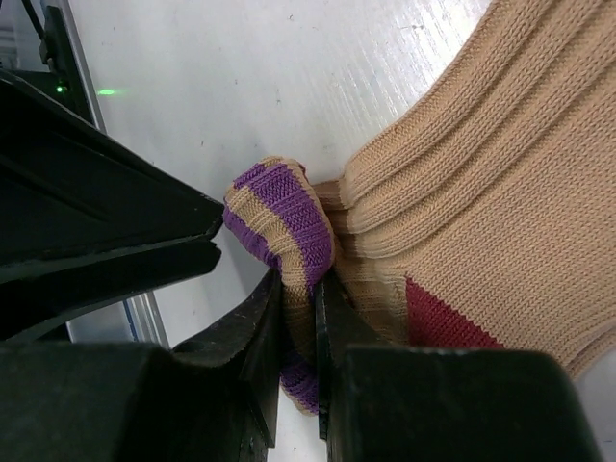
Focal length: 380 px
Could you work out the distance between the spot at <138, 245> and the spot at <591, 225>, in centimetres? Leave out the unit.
12.4
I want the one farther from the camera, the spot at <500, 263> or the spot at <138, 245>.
spot at <138, 245>
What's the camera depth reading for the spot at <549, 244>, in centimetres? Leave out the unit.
8.8
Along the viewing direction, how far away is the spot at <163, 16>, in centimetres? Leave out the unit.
23.1
